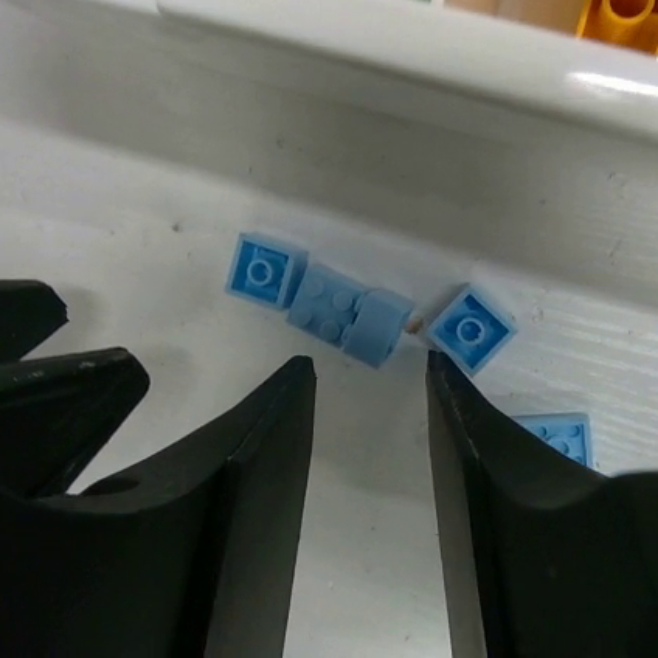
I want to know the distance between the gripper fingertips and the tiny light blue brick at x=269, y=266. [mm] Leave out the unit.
35
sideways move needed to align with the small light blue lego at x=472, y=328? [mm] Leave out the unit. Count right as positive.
+25
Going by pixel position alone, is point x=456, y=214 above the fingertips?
yes
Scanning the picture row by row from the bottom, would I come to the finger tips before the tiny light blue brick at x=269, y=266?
yes
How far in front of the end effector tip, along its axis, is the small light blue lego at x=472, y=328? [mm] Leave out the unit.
8
